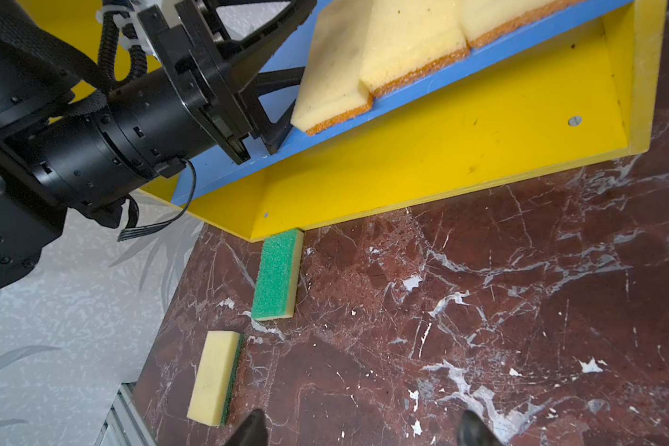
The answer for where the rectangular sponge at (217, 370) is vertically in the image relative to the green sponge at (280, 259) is down.
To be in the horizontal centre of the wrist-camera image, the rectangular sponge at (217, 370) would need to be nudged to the right.
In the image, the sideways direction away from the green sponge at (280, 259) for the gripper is right.
